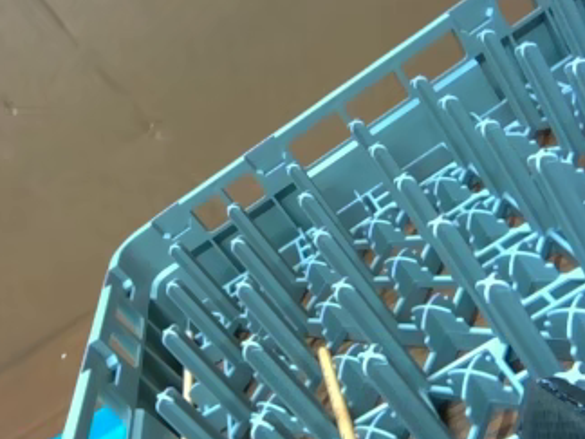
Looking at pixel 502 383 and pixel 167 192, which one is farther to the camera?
pixel 167 192

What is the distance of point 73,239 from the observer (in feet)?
2.144

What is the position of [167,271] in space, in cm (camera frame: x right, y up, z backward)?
(-10.6, -4.4, -48.8)

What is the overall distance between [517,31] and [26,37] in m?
0.443

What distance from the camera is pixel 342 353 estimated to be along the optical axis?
0.385 m

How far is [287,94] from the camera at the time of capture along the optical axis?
59.8 centimetres

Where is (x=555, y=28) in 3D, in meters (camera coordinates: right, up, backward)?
(0.181, 0.133, -0.415)

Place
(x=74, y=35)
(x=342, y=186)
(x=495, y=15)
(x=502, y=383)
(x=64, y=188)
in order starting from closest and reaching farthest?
(x=502, y=383) < (x=495, y=15) < (x=342, y=186) < (x=74, y=35) < (x=64, y=188)

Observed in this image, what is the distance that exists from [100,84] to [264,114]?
17.1cm

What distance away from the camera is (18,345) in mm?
714

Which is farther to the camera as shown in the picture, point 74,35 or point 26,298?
point 26,298

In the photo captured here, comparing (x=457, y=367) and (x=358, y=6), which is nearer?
(x=457, y=367)

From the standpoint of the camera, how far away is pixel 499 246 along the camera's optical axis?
0.369 metres

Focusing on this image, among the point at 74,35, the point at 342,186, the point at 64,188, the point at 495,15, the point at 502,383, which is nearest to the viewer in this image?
the point at 502,383

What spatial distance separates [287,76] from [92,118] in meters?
0.207

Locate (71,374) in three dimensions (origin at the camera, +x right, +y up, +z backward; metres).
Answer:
(-0.236, -0.165, -0.612)

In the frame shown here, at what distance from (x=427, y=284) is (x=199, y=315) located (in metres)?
0.155

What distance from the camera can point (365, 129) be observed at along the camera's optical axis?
18.04 inches

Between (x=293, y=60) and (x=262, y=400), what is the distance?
339 millimetres

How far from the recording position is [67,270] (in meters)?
0.671

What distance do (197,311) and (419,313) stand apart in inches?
6.05

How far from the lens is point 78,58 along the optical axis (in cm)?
56.4

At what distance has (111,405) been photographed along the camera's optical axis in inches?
13.52
